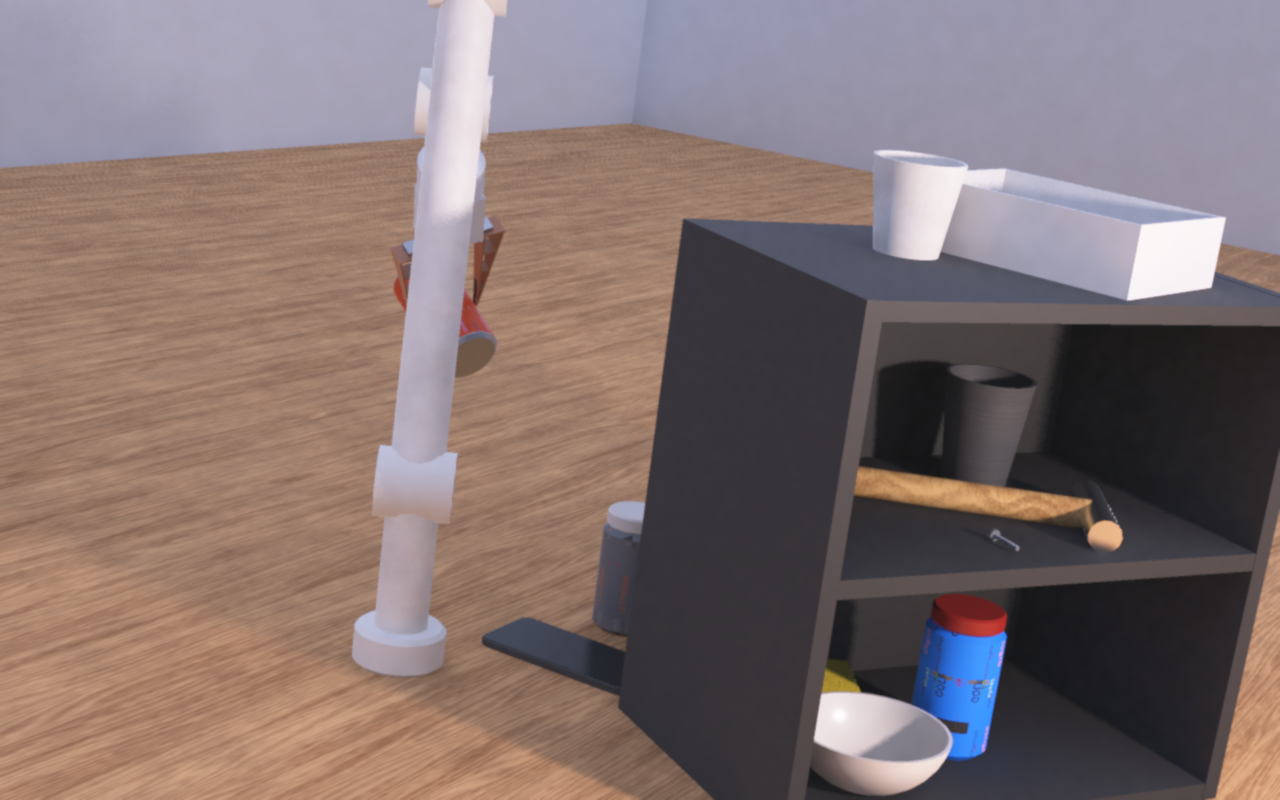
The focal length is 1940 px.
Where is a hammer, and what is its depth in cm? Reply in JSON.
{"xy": [999, 502], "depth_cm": 158.0}
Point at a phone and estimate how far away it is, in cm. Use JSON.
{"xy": [560, 652], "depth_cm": 175.8}
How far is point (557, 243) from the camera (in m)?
3.71
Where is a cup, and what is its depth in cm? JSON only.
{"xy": [913, 202], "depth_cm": 150.2}
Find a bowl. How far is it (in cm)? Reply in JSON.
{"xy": [876, 739], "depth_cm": 160.6}
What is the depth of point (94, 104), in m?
3.90
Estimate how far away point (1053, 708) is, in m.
1.76
